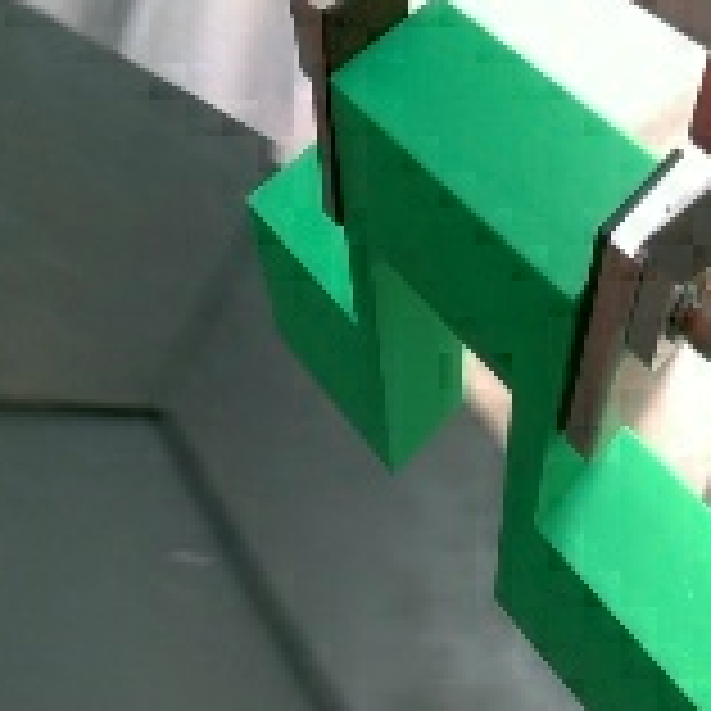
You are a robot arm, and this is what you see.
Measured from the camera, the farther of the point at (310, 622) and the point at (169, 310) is the point at (169, 310).
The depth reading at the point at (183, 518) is 52.8 centimeters.
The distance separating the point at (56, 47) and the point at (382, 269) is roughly 43.5 centimeters.
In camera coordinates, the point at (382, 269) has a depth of 16.8 centimeters.
